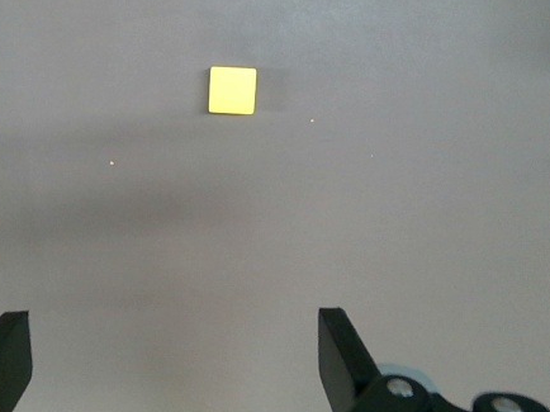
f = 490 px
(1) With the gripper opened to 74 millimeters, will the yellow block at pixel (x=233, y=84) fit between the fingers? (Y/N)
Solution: Y
